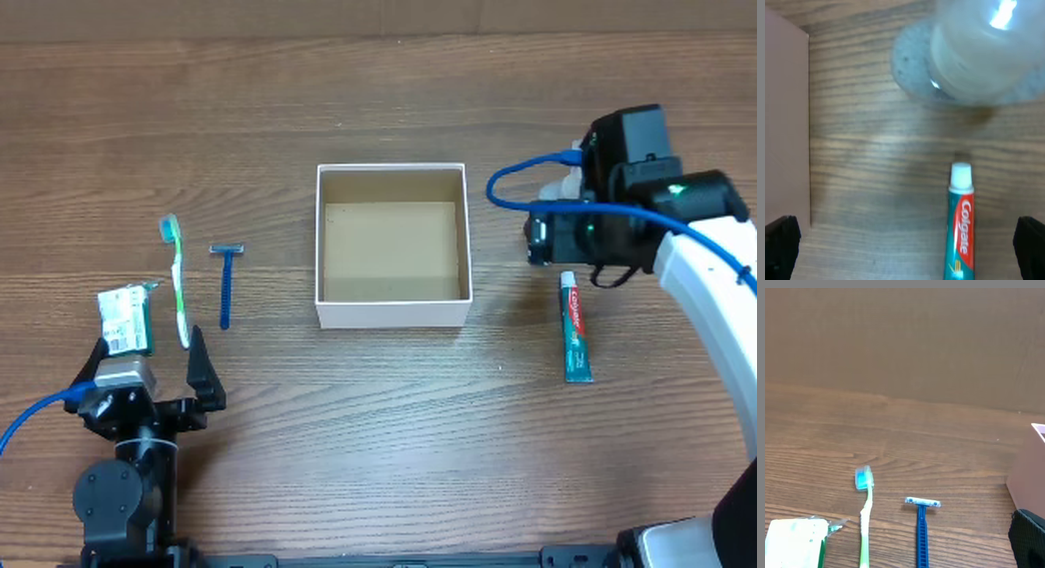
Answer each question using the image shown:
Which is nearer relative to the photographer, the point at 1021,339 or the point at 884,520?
the point at 884,520

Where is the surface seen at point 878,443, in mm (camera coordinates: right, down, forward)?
(-46, 26, 438)

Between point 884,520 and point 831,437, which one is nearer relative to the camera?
point 884,520

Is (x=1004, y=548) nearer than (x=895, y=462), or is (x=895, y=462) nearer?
(x=1004, y=548)

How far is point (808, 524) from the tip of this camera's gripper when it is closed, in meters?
0.186

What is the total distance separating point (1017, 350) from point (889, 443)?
1.143 feet

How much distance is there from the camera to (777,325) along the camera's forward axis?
54.3cm

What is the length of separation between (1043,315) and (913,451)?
1.243ft

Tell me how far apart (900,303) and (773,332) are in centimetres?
29.3

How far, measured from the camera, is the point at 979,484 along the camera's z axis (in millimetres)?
377

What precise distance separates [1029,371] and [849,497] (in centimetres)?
47.9

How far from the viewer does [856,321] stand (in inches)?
20.97

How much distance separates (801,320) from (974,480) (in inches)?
18.87

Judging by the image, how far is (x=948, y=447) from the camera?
454 millimetres

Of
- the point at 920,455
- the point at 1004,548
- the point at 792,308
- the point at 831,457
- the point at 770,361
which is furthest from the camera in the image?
the point at 770,361

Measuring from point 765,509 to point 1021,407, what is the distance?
0.573m

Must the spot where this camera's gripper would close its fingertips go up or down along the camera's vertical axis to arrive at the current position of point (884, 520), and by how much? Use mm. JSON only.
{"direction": "down", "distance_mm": 76}

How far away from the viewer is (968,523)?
1.024 feet

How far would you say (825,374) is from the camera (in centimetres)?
59.8

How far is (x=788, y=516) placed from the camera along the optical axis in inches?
11.16

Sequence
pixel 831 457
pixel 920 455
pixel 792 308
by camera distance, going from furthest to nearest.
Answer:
pixel 792 308 → pixel 920 455 → pixel 831 457

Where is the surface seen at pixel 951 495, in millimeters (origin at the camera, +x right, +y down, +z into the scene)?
(63, 92, 350)

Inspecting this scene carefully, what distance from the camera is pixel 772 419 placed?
465mm

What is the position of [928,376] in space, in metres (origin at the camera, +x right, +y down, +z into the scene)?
(0.054, -0.118, 0.591)

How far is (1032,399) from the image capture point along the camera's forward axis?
1.996 ft

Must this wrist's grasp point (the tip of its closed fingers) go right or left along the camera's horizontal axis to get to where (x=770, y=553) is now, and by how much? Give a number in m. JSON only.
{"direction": "left", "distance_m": 0.113}

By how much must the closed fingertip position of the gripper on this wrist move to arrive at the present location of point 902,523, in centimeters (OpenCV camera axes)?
(0.4, 7.9, 20.4)
